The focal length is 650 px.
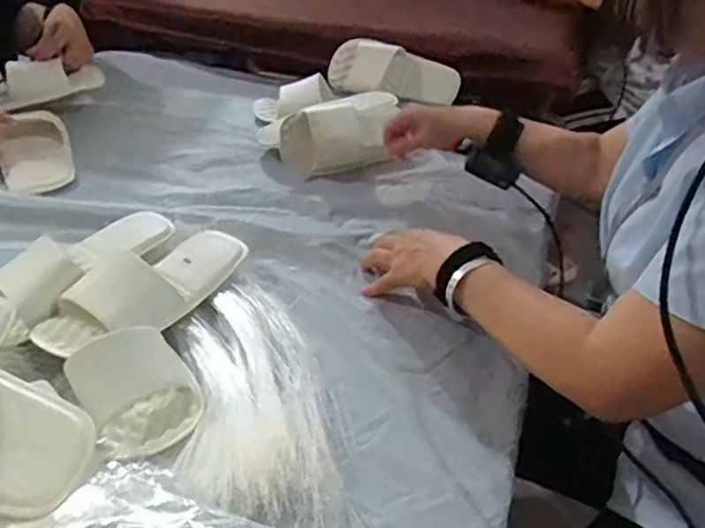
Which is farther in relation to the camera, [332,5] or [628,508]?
[332,5]

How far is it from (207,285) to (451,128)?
39.6 centimetres

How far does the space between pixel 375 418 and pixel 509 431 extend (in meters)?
0.122

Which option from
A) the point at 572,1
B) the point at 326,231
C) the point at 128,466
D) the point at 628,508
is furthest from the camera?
the point at 572,1

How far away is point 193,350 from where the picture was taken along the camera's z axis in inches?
24.76

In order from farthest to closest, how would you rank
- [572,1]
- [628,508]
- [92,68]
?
[572,1], [92,68], [628,508]

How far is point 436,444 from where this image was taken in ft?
1.859

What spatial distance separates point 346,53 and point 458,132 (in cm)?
33.3

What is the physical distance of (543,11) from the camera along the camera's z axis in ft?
4.196

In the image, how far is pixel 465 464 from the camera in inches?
21.75

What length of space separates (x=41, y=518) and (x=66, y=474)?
34mm

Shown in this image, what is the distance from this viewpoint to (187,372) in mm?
601

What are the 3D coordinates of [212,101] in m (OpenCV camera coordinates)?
(-0.232, -0.270, 1.070)

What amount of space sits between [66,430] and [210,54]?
920mm

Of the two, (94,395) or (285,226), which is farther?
(285,226)

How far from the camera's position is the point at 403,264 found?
2.216 ft

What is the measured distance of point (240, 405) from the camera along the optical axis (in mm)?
563

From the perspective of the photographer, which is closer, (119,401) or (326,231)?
(119,401)

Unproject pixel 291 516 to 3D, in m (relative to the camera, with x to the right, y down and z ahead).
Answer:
(-0.046, 0.194, 0.496)

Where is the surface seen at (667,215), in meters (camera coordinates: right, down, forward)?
(0.245, -0.037, 0.503)

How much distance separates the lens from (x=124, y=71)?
44.78 inches

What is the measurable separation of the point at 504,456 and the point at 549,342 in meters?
0.110

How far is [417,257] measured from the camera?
2.164ft
